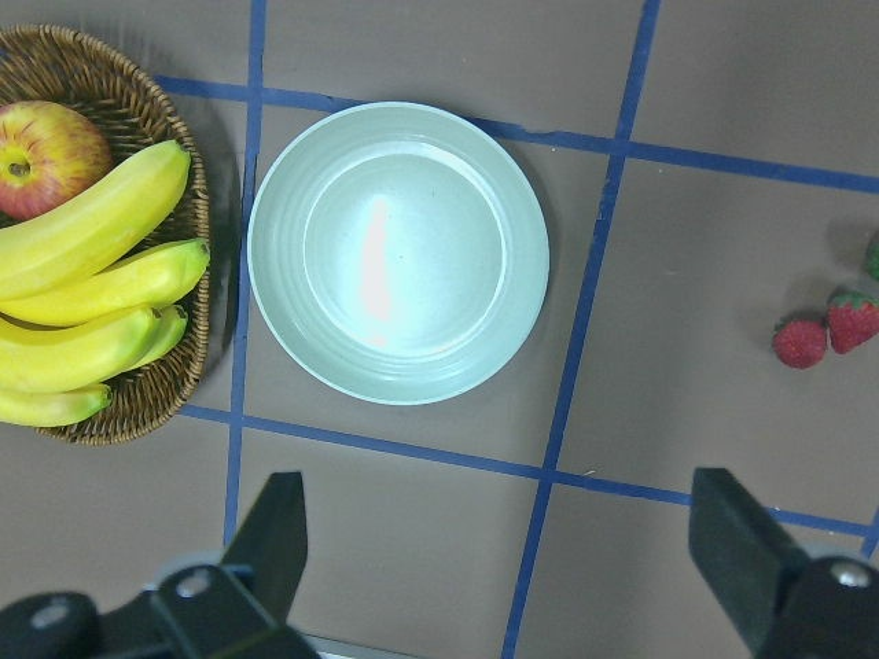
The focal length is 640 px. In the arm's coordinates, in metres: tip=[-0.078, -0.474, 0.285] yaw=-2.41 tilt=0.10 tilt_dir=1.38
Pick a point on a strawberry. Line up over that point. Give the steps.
Strawberry: pixel (853, 312)
Spot straight below the gripper: (511, 275)
Gap right in the image ~ 0.211 m
Gap up in the image ~ -0.021 m
Image right, in the arm's axes = (cos(yaw), sin(yaw)) = (cos(-2.41), sin(-2.41)) = (-0.744, -0.668)
Image up, in the arm's axes = (-sin(yaw), cos(yaw)) = (0.668, -0.744)
Move = gap right * image right + gap up * image up = 0.211 * (-0.744, -0.668) + (-0.021) * (0.668, -0.744) = (-0.171, -0.125) m
Target = tip + move = (-0.078, -0.474) + (-0.171, -0.125) = (-0.249, -0.599) m
Length of the move = sqrt((-0.171)**2 + (-0.125)**2) = 0.212 m
Lined up before the move (within 0.02 m)? 0.212 >= 0.02, so no
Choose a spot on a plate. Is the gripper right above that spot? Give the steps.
Plate: pixel (398, 250)
Spot straight below the gripper: (511, 275)
Gap right in the image ~ -0.076 m
Gap up in the image ~ 0.016 m
Image right, in the arm's axes = (cos(yaw), sin(yaw)) = (cos(-2.41), sin(-2.41)) = (-0.744, -0.668)
Image up, in the arm's axes = (-sin(yaw), cos(yaw)) = (0.668, -0.744)
Move = gap right * image right + gap up * image up = -0.076 * (-0.744, -0.668) + 0.016 * (0.668, -0.744) = (0.067, 0.039) m
Target = tip + move = (-0.078, -0.474) + (0.067, 0.039) = (-0.011, -0.435) m
Length of the move = sqrt(0.067**2 + 0.039**2) = 0.078 m
Lined up (within 0.02 m)? 0.078 >= 0.02, so no
